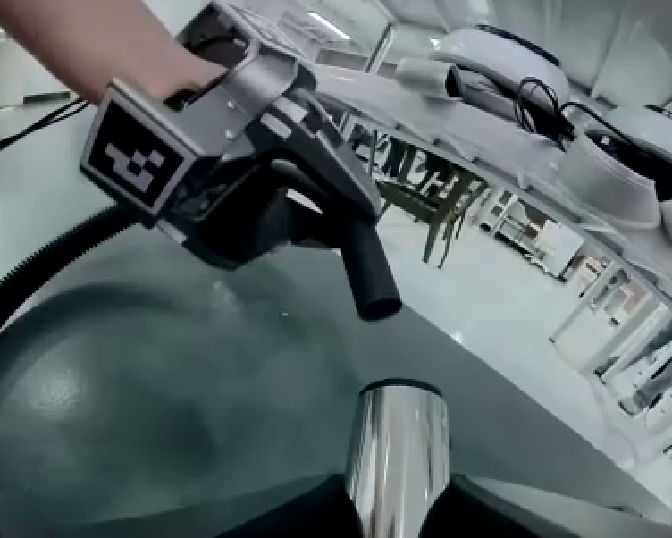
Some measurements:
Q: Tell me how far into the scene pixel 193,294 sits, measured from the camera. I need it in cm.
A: Pixel 193,294 sits about 32.2 centimetres away.
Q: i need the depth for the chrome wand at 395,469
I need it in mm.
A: It's roughly 77 millimetres from the lens.
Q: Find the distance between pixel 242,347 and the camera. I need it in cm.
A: Somewhere near 27.2 centimetres.
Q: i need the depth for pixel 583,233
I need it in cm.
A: I'd estimate 66.9 centimetres.
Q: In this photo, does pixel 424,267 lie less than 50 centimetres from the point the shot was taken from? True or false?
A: False.
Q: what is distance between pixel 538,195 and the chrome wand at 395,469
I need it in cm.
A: They're about 98.1 centimetres apart.
